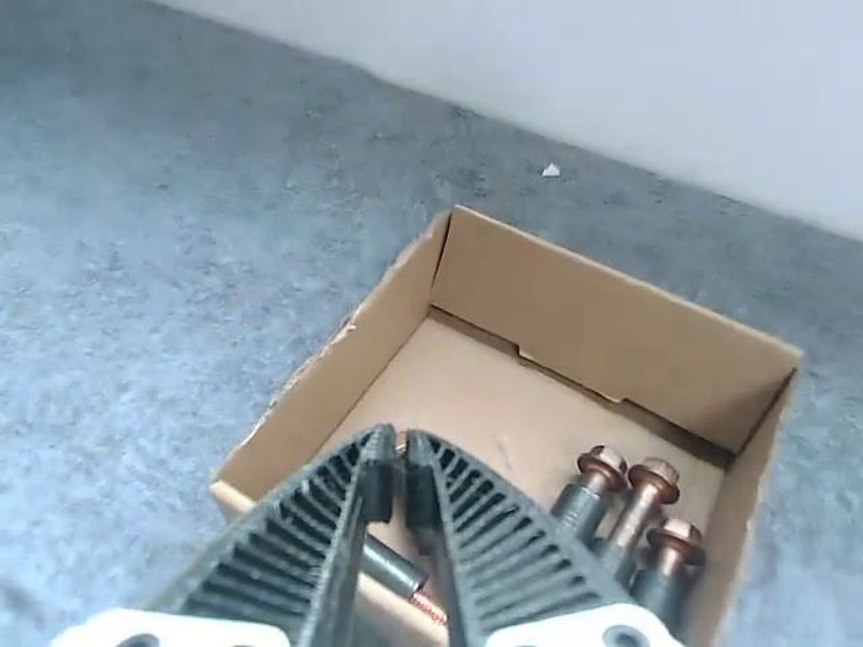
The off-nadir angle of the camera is 37°.
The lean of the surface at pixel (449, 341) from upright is 88°.
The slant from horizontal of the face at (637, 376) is 68°.
